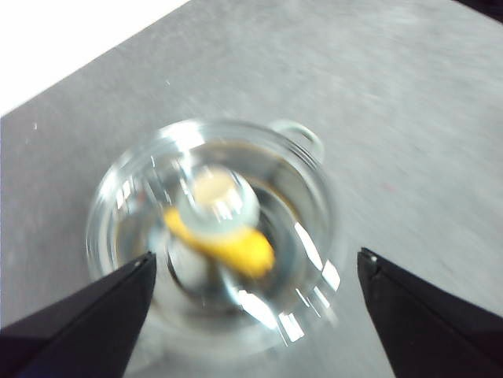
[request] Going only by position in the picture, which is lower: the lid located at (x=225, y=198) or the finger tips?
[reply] the finger tips
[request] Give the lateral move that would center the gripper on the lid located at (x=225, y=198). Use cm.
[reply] left: 3cm
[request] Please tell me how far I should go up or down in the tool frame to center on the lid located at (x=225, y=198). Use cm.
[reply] down: 4cm
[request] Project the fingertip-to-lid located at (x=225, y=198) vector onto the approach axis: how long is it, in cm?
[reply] 16cm
